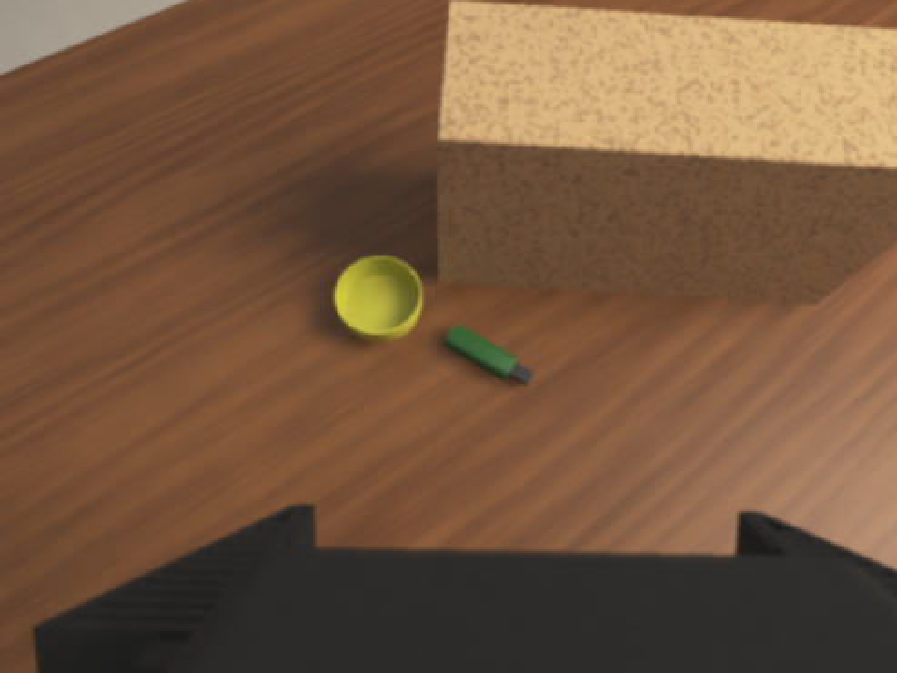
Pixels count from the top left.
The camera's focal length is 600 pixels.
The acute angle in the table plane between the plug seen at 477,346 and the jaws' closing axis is 30°.
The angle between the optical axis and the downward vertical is 23°.
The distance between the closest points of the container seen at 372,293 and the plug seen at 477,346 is 2 cm.
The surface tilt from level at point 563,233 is 90°.
